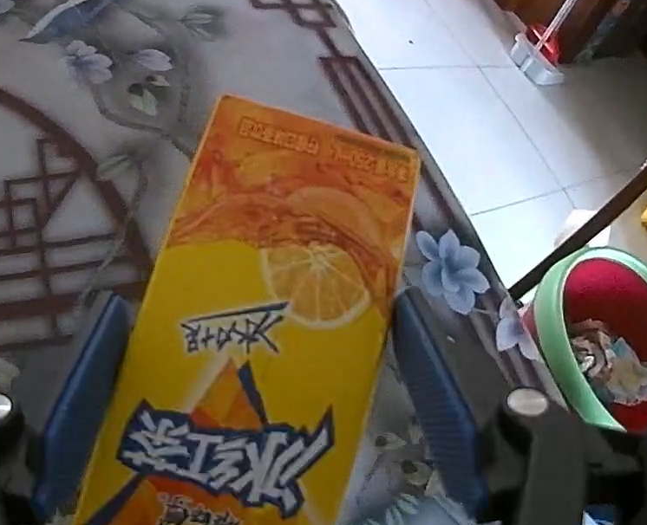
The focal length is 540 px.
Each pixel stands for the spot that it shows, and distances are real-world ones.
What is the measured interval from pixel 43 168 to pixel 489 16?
237.7 cm

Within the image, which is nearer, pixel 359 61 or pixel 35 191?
pixel 35 191

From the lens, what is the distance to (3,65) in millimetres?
323

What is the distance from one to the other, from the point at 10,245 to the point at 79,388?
23.5cm

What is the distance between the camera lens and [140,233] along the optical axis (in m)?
0.305

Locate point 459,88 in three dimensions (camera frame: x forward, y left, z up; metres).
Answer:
(1.810, -0.502, 0.609)

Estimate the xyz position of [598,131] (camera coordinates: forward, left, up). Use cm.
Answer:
(203.2, -120.2, 50.8)

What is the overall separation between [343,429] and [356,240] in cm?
4.2

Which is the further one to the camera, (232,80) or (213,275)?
(232,80)

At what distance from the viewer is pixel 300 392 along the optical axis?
107 mm

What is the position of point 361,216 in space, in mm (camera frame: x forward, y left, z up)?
(124, -9, 11)

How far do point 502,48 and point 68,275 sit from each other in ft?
7.279

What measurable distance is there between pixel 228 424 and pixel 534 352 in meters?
0.314

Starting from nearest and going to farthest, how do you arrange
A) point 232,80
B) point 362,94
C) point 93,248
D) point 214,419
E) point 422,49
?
1. point 214,419
2. point 93,248
3. point 232,80
4. point 362,94
5. point 422,49

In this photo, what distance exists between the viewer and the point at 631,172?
6.457 ft

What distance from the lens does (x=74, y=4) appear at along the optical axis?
0.375 m

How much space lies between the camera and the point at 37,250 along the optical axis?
0.275m

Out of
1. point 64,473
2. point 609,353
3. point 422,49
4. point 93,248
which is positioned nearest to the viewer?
point 64,473

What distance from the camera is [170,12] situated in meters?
0.406

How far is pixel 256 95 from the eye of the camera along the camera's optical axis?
1.282 feet

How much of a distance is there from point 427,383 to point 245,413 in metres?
0.036

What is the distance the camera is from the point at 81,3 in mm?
378
